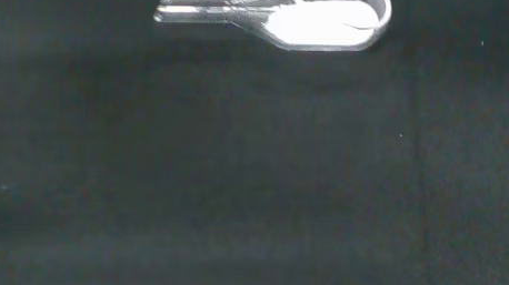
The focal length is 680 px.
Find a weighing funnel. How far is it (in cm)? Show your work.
Position in the image: (297, 10)
Edges: (156, 9), (391, 9)
Span in pixels = 391 - 156 = 235 px
True span ≈ 11.3 cm
Depth = focal length * true span / span in pixels = 680 * 11.3 / 235 = 32.7 cm
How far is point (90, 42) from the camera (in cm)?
32.5
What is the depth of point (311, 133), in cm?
28.7
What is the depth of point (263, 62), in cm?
30.9
